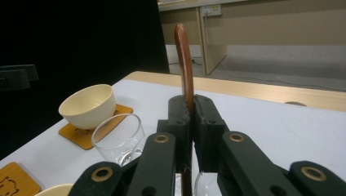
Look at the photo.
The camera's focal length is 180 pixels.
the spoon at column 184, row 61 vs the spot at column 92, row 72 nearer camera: the spoon at column 184, row 61
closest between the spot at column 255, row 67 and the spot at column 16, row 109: the spot at column 16, row 109
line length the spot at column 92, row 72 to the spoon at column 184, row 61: 1087 mm
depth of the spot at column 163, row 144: 63 mm
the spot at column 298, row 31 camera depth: 1291 mm
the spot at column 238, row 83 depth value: 483 mm
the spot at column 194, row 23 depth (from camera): 1689 mm
